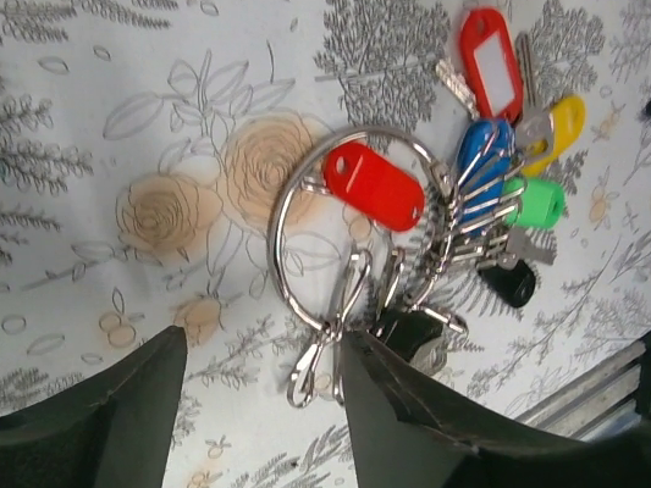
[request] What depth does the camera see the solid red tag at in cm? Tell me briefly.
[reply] It's about 17.7 cm away.
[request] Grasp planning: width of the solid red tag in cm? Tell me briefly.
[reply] 2.3 cm
